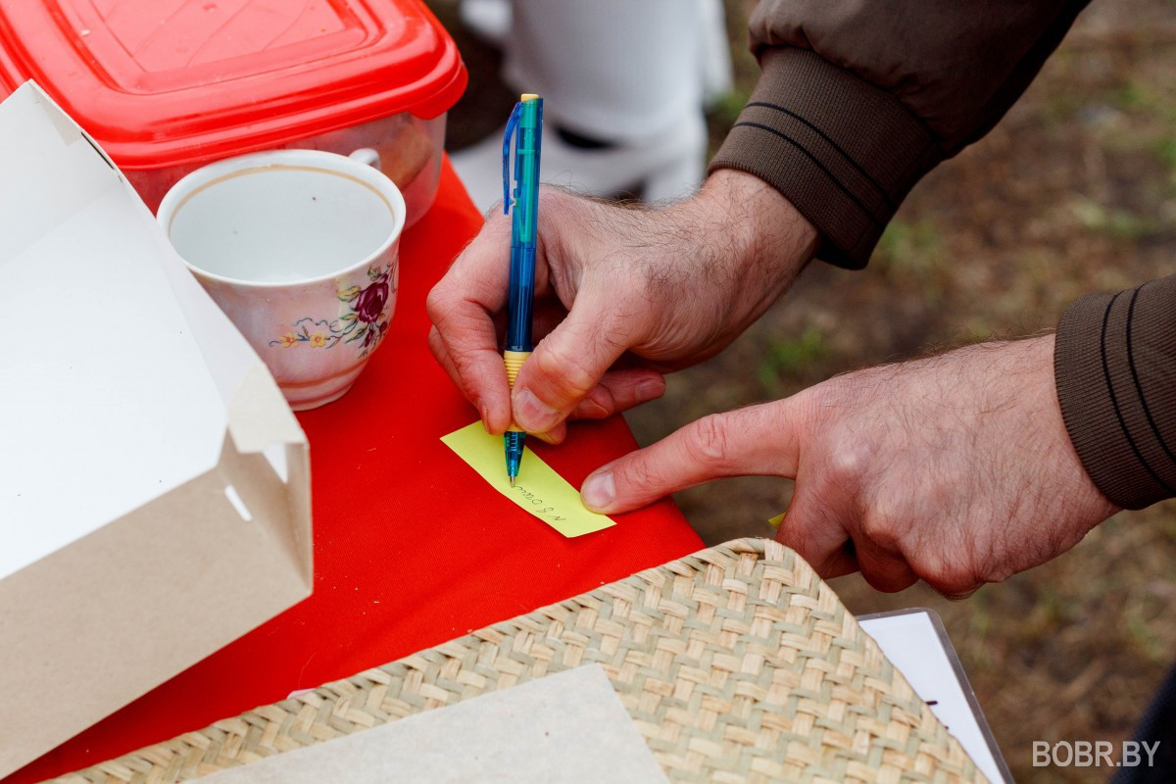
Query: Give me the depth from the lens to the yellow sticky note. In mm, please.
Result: 538 millimetres
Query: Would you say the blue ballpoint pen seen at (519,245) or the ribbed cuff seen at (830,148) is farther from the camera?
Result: the ribbed cuff
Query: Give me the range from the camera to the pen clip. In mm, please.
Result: 543 millimetres
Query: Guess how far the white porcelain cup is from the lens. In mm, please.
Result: 569 millimetres
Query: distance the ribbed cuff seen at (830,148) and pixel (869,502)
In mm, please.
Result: 172 millimetres
